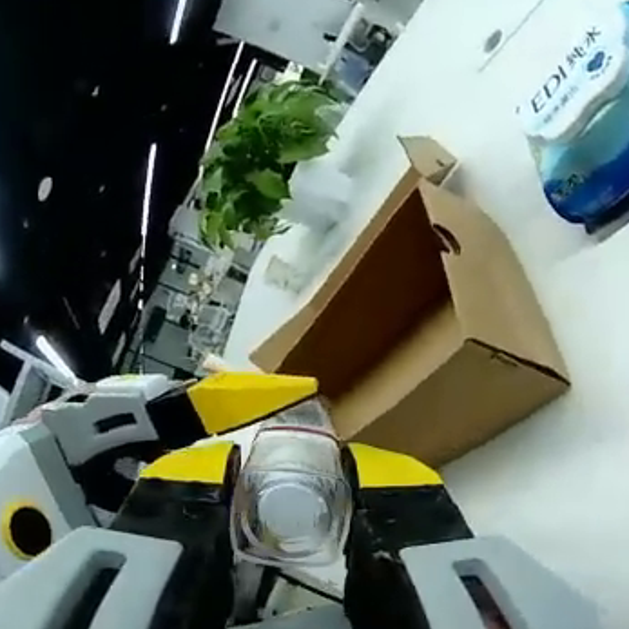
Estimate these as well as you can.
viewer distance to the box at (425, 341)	13.0 inches
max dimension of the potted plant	14.9 inches
